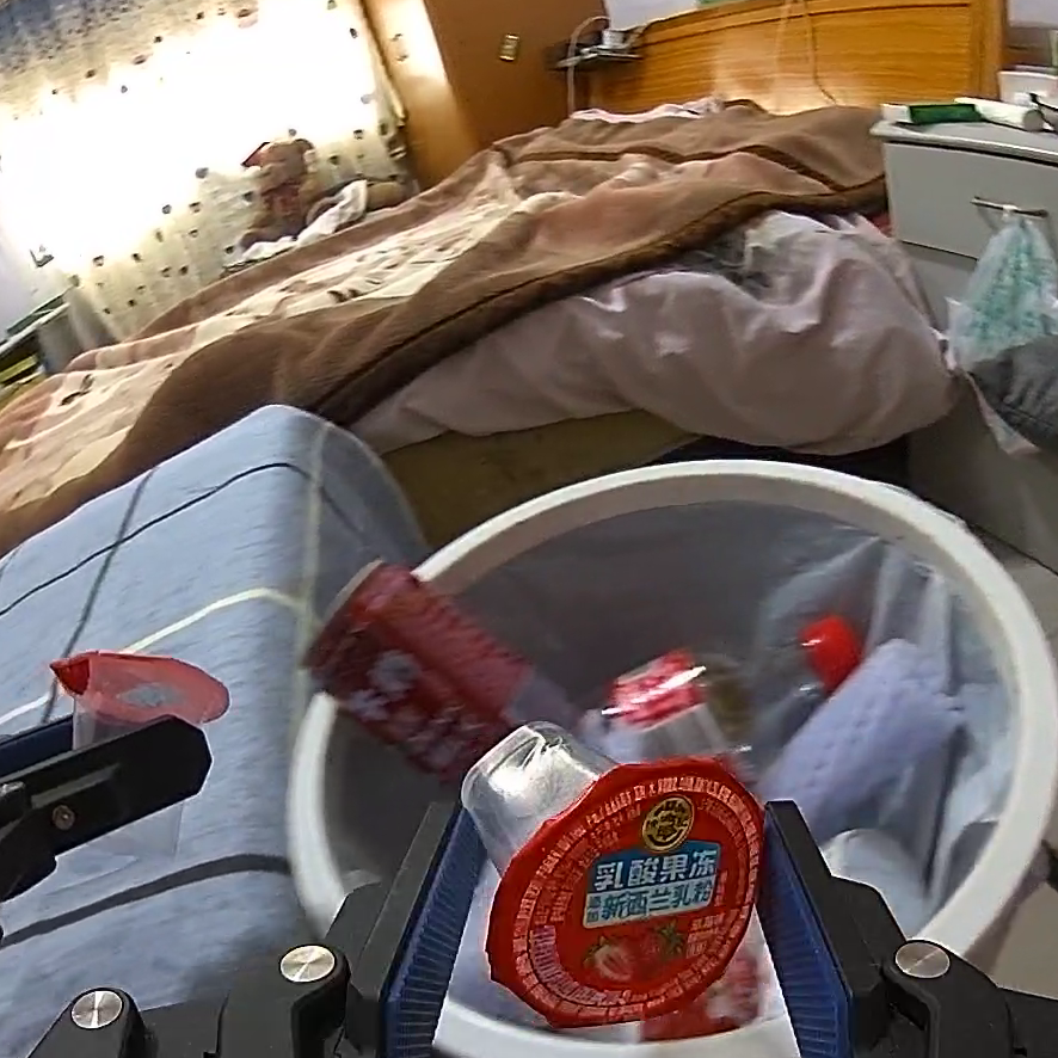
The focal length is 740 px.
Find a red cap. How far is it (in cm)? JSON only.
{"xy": [834, 647], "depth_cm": 27.0}
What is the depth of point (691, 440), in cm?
86.3
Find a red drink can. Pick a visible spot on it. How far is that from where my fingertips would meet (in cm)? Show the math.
Where the fingertips would meet: at (613, 843), depth ≈ 12.9 cm
Red drink can: at (408, 663), depth ≈ 21.7 cm
Forward = object depth - fingertip depth = 21.7 - 12.9 = 8.8 cm
Right of the fingertips ≈ -6.1 cm
Down from the fingertips ≈ -2.9 cm
Distance = √(forward² + right² + down²) = √(8.8² + (-6.1)² + (-2.9)²) = 11.1 cm
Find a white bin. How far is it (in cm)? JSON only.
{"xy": [356, 798], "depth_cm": 23.3}
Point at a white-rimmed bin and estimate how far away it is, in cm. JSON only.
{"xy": [595, 577], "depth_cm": 31.5}
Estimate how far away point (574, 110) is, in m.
1.809
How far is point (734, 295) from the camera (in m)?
0.766
